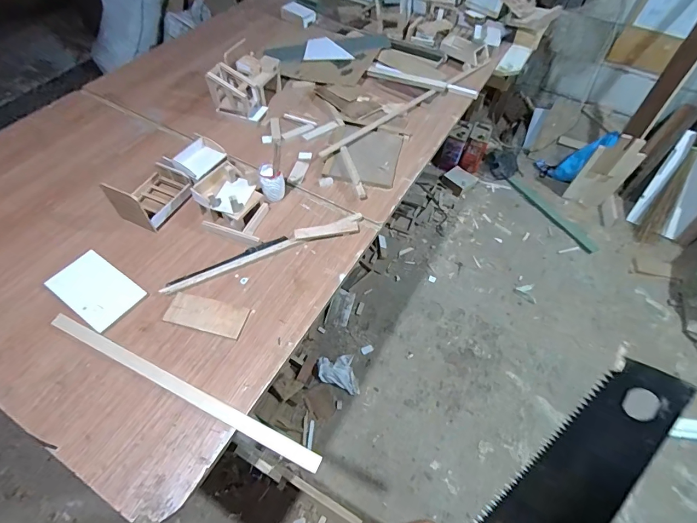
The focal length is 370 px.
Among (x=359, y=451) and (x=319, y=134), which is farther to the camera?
(x=359, y=451)

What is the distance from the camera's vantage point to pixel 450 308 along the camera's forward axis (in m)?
1.684

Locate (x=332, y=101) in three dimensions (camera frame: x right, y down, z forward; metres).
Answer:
(-0.054, -0.553, 1.284)

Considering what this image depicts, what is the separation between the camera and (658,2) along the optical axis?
1727mm

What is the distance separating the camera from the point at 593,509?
0.231m

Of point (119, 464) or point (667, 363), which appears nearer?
point (119, 464)

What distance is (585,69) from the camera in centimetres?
202.7

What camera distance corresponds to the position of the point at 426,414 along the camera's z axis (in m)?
1.411

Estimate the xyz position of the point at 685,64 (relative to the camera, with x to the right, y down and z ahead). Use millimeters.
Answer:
(1483, -865, 1631)

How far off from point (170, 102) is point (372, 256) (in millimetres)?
1035

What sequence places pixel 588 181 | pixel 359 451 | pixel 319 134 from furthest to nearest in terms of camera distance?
pixel 588 181, pixel 359 451, pixel 319 134

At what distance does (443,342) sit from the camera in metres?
1.585

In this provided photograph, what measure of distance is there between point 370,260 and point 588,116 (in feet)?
5.107

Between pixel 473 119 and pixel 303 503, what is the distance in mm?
1988

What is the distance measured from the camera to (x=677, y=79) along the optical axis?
167.8cm

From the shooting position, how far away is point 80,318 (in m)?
0.797

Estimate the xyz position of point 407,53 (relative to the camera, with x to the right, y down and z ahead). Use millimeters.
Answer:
(233, -818, 1464)

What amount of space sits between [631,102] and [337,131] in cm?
179.1

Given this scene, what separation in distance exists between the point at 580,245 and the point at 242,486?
1.882 metres

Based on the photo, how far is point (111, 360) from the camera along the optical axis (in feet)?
2.509

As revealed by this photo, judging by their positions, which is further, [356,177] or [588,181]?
[588,181]

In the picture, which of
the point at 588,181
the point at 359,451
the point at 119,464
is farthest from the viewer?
the point at 588,181

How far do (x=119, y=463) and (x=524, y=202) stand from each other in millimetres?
2076
